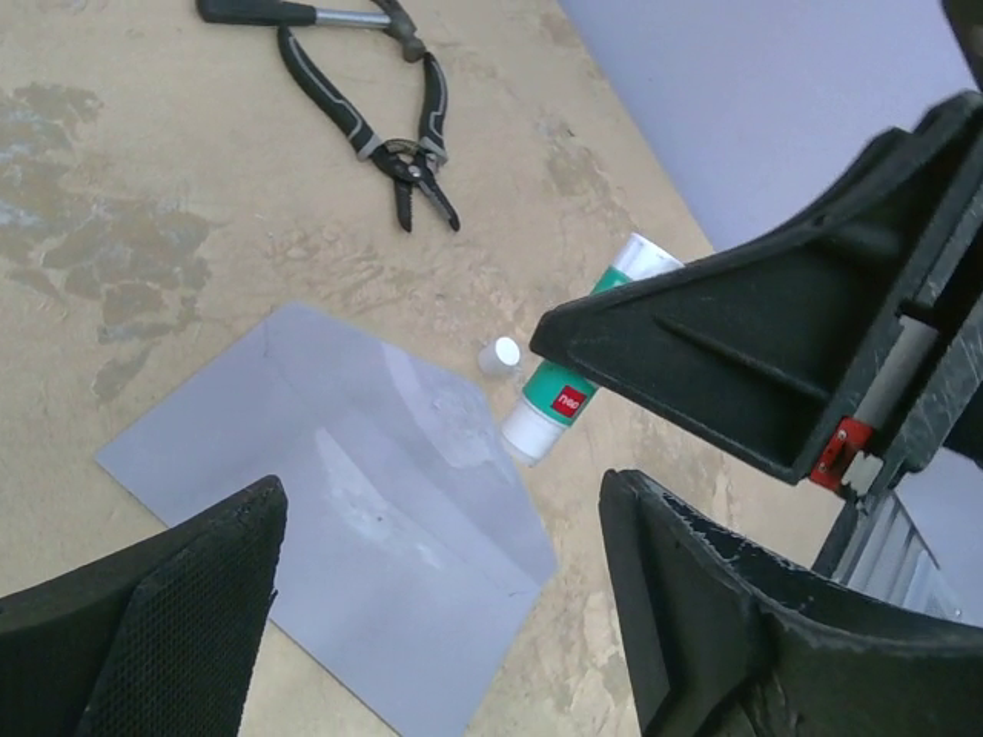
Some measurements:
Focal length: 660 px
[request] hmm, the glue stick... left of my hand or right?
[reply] right
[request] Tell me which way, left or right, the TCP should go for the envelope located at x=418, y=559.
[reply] left
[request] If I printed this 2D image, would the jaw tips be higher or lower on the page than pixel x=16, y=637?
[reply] higher
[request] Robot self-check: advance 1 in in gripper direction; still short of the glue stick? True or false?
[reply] true
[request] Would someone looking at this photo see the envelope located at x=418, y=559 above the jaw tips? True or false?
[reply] false
